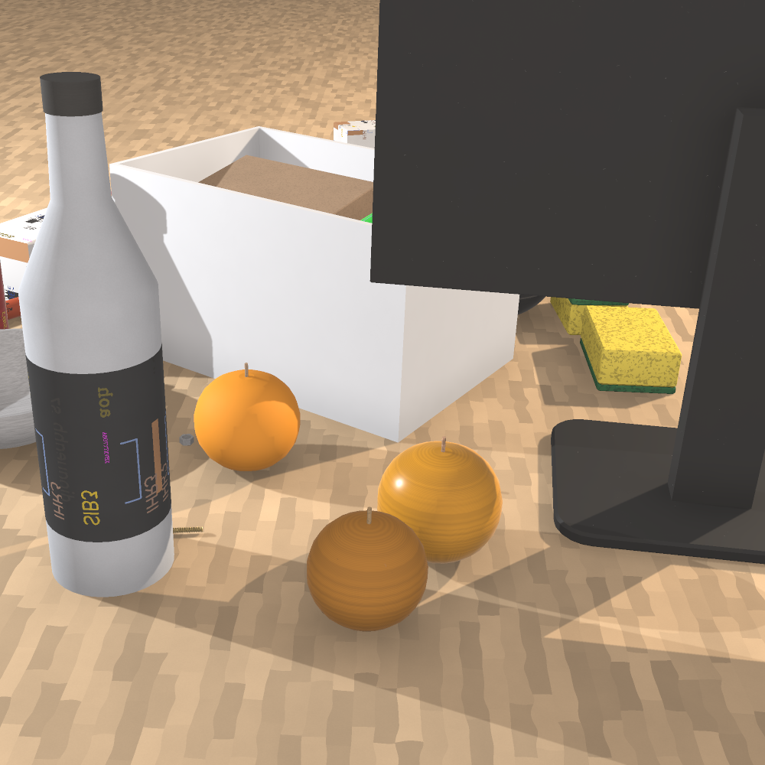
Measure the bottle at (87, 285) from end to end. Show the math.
Real span: about 30.5 cm
Opposite edges: (70, 72), (113, 596)
Span in pixels = sqrt((113 - 70)^2 + (596 - 72)^2) = 526 px
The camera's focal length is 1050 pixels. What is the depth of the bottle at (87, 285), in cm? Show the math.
Distance = focal length * real span / span in pixels = 1050 * 30.5 / 526 = 60.9 cm
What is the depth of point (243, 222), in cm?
83.1
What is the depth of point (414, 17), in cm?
64.9
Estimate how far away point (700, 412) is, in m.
0.709
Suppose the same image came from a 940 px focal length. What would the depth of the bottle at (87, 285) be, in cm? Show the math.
Distance = focal length * real span / span in pixels = 940 * 30.5 / 526 = 54.5 cm
